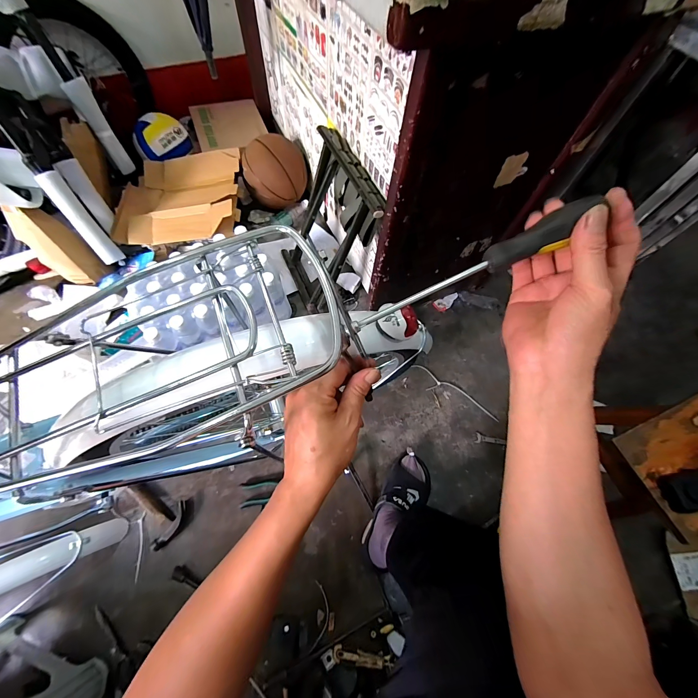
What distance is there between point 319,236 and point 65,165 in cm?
76.0

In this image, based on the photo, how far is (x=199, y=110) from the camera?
118.8cm

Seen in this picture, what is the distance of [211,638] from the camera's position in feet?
0.745

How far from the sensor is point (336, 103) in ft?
2.398

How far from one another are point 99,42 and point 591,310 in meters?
1.683

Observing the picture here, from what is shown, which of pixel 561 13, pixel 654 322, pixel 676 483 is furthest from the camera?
pixel 654 322

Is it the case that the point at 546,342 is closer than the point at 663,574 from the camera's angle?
Yes

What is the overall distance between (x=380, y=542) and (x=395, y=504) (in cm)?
8.5

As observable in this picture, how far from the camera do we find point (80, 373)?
793 mm

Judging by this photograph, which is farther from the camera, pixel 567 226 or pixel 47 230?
pixel 47 230

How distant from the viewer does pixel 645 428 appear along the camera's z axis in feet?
1.600

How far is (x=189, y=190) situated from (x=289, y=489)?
1.113 m

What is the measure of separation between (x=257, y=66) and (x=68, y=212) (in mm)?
878

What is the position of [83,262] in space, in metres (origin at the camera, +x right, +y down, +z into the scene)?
(-0.801, -0.259, 0.900)

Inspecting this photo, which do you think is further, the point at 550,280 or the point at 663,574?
the point at 663,574

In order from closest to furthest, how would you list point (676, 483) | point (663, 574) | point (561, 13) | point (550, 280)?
point (550, 280) → point (561, 13) → point (676, 483) → point (663, 574)

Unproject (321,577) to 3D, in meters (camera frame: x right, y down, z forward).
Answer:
(-0.065, 0.544, 0.710)

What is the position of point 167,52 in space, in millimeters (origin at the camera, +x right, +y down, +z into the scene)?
(-694, -1133, 1139)

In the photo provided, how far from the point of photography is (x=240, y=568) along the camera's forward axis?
0.825 feet

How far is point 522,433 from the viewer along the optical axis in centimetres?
26.2

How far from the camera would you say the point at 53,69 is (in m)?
0.888

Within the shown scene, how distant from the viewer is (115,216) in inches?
38.59

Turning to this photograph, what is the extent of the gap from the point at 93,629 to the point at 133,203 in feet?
3.828
